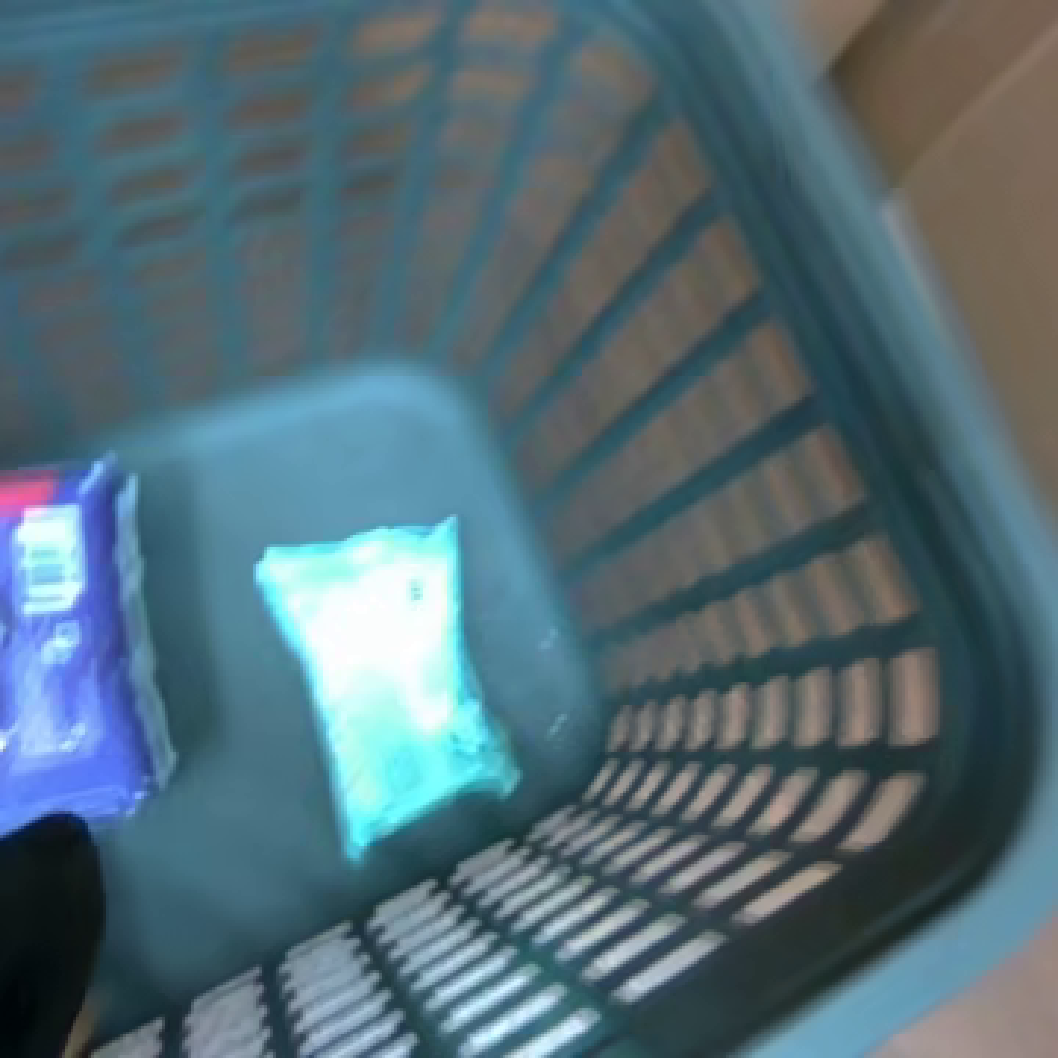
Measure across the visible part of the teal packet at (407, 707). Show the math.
True size ~ 12.4 cm
Endpoints: (353, 540), (439, 805)
Size in pixels = sqrt((439 - 353)**2 + (805 - 540)**2) = 279 px
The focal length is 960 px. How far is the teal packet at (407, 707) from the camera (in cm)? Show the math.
Depth = focal length * true size / size in pixels = 960 * 12.4 / 279 = 42.7 cm
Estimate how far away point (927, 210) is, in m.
0.671
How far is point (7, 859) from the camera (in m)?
0.083
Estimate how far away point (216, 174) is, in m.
0.289
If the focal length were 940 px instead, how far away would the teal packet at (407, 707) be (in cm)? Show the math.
Depth = focal length * true size / size in pixels = 940 * 12.4 / 279 = 41.8 cm
